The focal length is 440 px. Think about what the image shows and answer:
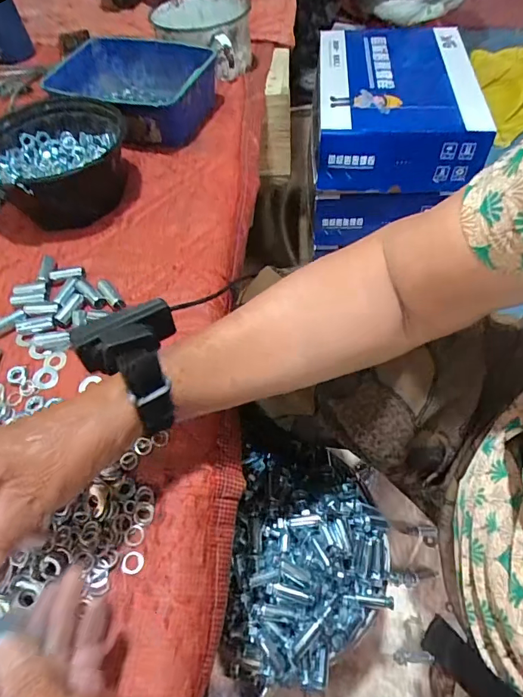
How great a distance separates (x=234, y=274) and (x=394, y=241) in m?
0.191

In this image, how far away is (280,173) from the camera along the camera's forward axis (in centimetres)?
77.7

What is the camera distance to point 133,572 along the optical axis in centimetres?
30.6

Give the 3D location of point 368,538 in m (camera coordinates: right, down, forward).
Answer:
(0.119, 0.211, 0.492)

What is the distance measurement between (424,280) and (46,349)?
0.334 metres

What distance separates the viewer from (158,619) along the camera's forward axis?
289 millimetres

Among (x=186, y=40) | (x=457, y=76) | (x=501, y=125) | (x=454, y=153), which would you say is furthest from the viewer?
(x=501, y=125)

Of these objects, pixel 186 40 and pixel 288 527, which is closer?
pixel 288 527

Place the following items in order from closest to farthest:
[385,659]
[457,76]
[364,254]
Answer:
[364,254] → [385,659] → [457,76]

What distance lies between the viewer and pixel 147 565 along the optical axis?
0.308m

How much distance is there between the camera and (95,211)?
1.657 ft

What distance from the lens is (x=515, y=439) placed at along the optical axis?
35.4cm

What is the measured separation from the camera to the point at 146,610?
292mm

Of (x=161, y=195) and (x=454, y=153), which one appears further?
(x=454, y=153)

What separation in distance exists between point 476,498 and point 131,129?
557 mm

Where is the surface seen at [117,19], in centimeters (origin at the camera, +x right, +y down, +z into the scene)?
(-27.3, -62.2, 83.9)

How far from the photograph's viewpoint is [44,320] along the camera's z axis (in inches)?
16.47

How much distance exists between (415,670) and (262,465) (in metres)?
0.420

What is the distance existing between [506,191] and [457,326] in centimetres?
12.2

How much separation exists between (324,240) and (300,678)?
750mm

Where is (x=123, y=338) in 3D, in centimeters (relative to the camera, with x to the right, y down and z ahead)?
(-9.3, -0.7, 29.6)

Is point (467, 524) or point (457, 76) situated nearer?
point (467, 524)

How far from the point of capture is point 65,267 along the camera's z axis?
463 millimetres
